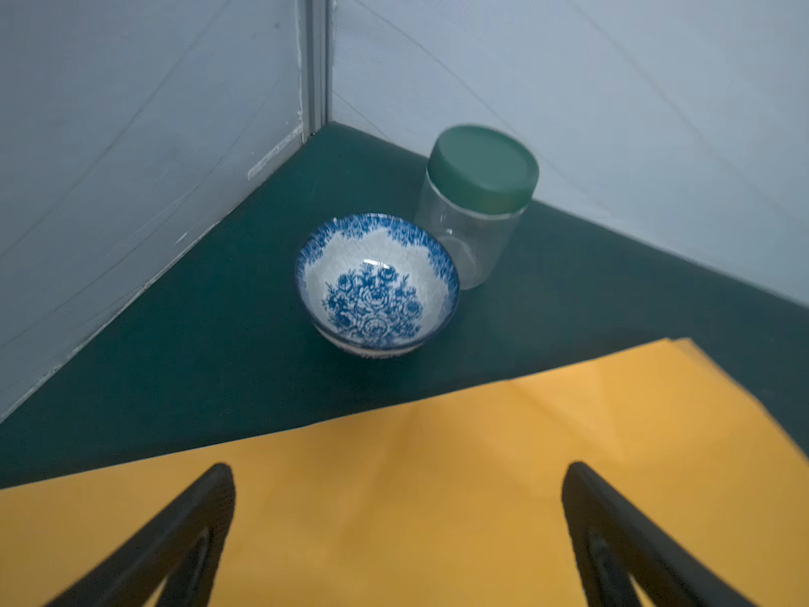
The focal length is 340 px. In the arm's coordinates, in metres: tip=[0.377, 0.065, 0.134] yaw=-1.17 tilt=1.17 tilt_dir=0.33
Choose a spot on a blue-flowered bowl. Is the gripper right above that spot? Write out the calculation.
Blue-flowered bowl: at (377, 284)
Where the gripper would land: (360, 546)
Gap right in the picture ≈ 0.001 m
Gap up in the picture ≈ 0.161 m
Picture right, in the arm's axes = (cos(yaw), sin(yaw)) = (cos(-1.17), sin(-1.17)) = (0.390, -0.921)
Picture up, in the arm's axes = (-sin(yaw), cos(yaw)) = (0.921, 0.390)
Move = gap right × picture right + gap up × picture up = 0.001 × (0.390, -0.921) + 0.161 × (0.921, 0.390) = (0.149, 0.062) m
Goal = tip + move = (0.377, 0.065) + (0.149, 0.062) = (0.526, 0.127) m
Distance to move = √(0.149² + 0.062²) = 0.161 m
Lined up (within 0.02 m)? 0.161 ≥ 0.02, so no
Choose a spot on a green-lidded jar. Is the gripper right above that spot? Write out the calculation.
Green-lidded jar: at (477, 205)
Where the gripper would land: (360, 546)
Gap right in the picture ≈ 0.059 m
Gap up in the picture ≈ 0.165 m
Picture right, in the arm's axes = (cos(yaw), sin(yaw)) = (cos(-1.17), sin(-1.17)) = (0.390, -0.921)
Picture up, in the arm's axes = (-sin(yaw), cos(yaw)) = (0.921, 0.390)
Move = gap right × picture right + gap up × picture up = 0.059 × (0.390, -0.921) + 0.165 × (0.921, 0.390) = (0.175, 0.010) m
Goal = tip + move = (0.377, 0.065) + (0.175, 0.010) = (0.552, 0.075) m
Distance to move = √(0.175² + 0.010²) = 0.175 m
Lined up (within 0.02 m)? 0.175 ≥ 0.02, so no
